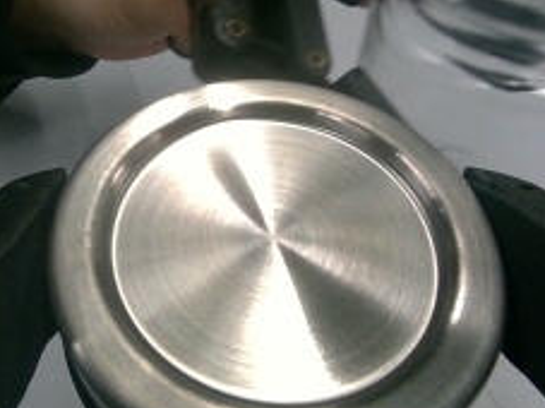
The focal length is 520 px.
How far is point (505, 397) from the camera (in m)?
0.200
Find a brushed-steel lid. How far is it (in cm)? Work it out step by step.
Location: (277, 282)
Endpoints: (51, 268), (498, 268)
Size in pixels = 498 - 51 = 447 px
Real size ≈ 6.2 cm
Distance from the camera = focal length × real size / size in pixels = 520 × 6.2 / 447 = 7.2 cm
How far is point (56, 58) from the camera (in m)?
0.235
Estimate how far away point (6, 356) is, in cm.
6.8
